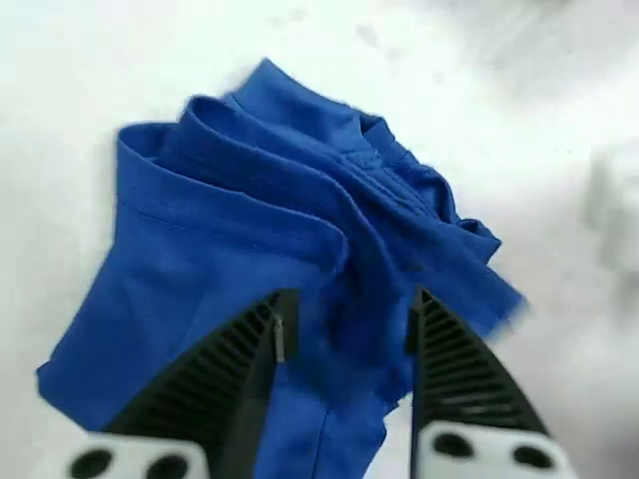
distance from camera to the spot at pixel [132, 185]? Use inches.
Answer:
The camera is 7.2 in from the spot at pixel [132, 185].
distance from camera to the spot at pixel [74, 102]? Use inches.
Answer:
The camera is 7.6 in from the spot at pixel [74, 102].
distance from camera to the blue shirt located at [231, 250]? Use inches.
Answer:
The camera is 7.1 in from the blue shirt located at [231, 250].
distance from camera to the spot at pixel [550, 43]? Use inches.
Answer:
The camera is 7.0 in from the spot at pixel [550, 43].
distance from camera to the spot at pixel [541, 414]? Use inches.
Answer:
The camera is 8.2 in from the spot at pixel [541, 414].
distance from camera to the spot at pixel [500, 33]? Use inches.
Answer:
The camera is 7.0 in from the spot at pixel [500, 33].
